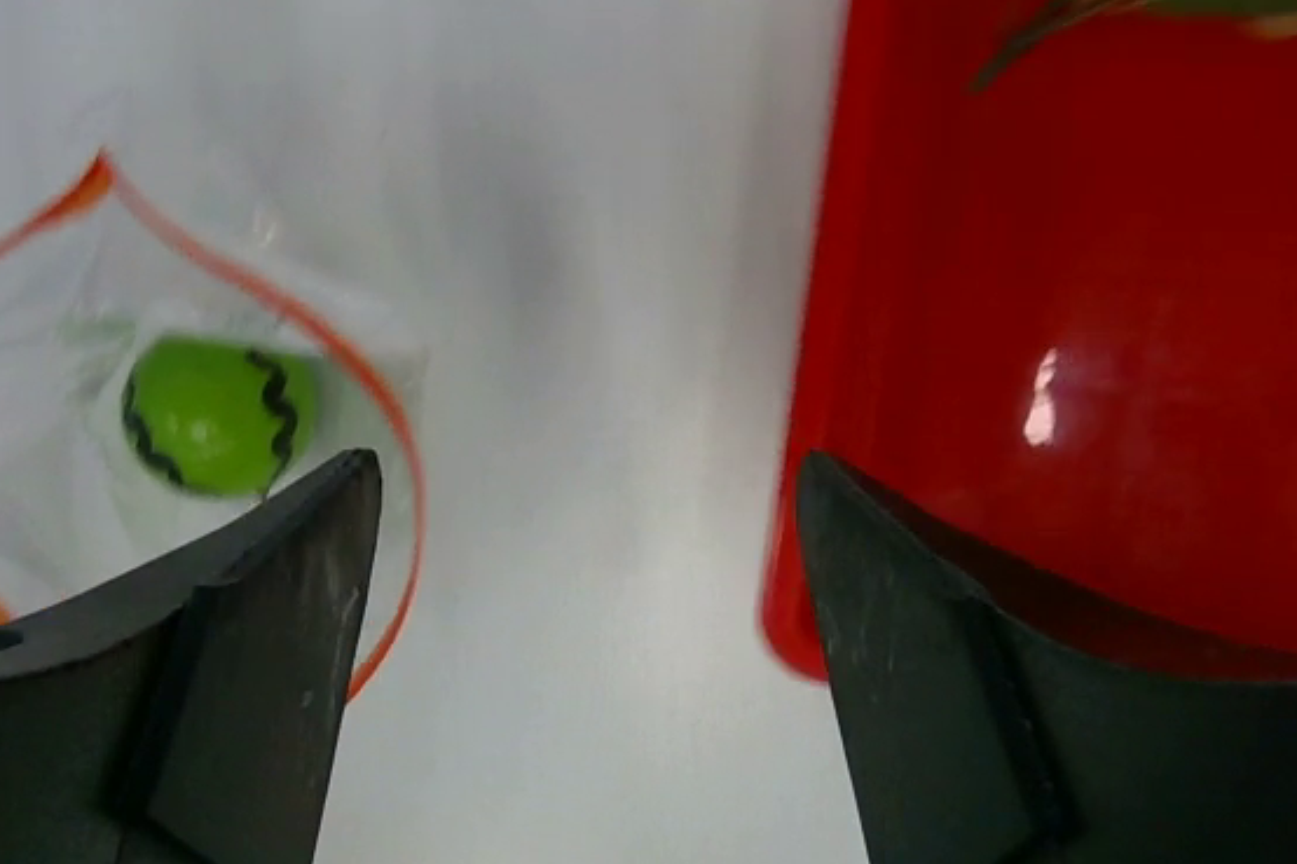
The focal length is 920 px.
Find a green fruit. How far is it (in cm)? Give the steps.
Pixel: (218, 415)
Endpoints: (121, 399), (310, 437)
Size in pixels = √((310 - 121)² + (437 - 399)²) = 193 px
True size ≈ 8.1 cm
Depth = focal length × true size / size in pixels = 920 × 8.1 / 193 = 38.6 cm
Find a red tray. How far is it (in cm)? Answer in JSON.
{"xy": [1071, 310], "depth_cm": 32.0}
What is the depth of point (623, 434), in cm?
39.0
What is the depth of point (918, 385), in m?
0.340
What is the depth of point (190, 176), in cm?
47.1
